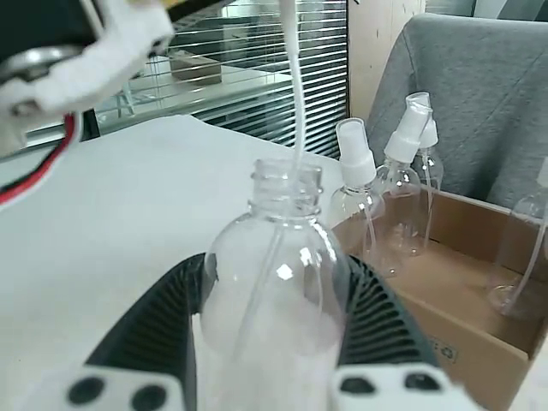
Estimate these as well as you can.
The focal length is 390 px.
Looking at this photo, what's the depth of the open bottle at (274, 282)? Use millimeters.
106 millimeters

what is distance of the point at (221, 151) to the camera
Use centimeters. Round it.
63 centimeters

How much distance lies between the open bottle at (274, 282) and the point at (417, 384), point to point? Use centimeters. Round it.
4 centimeters

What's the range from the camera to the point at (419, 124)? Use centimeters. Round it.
28 centimeters

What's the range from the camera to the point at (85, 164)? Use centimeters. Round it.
60 centimeters

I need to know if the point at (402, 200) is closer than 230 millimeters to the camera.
no

